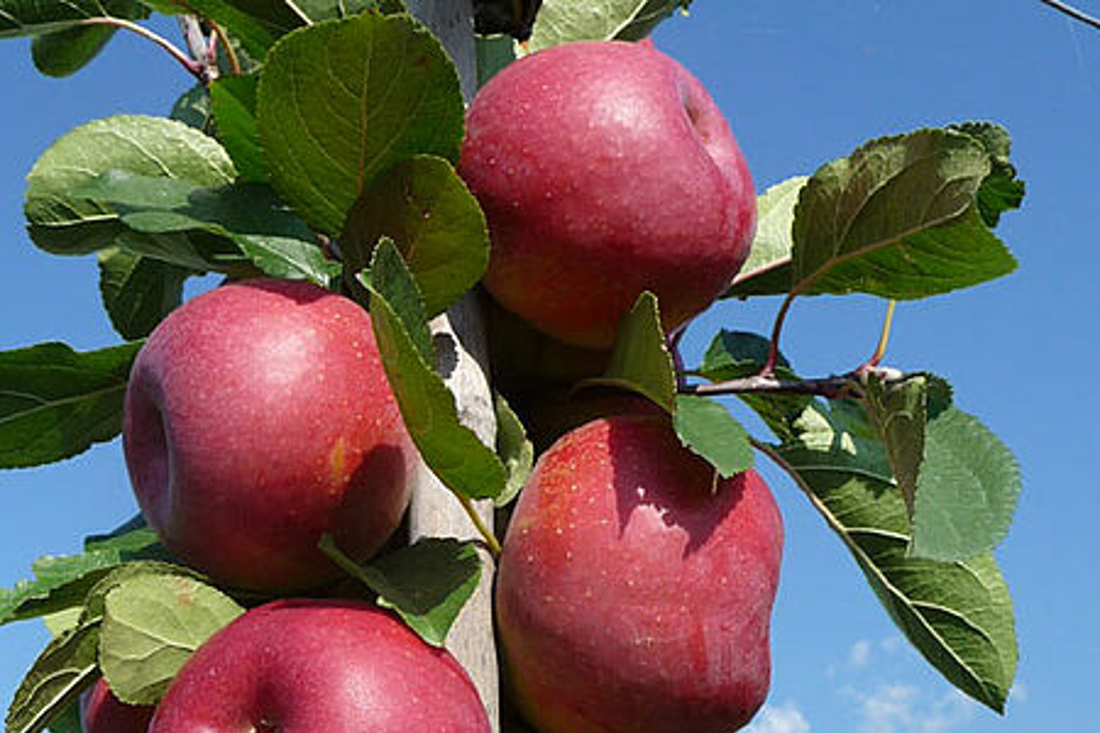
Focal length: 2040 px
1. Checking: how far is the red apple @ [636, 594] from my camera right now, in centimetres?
44.8
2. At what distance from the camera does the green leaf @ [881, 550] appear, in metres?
0.494
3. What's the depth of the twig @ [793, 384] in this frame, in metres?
0.489
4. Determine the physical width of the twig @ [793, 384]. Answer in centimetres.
0.3
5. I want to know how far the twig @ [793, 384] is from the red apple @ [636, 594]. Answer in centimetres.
7.5
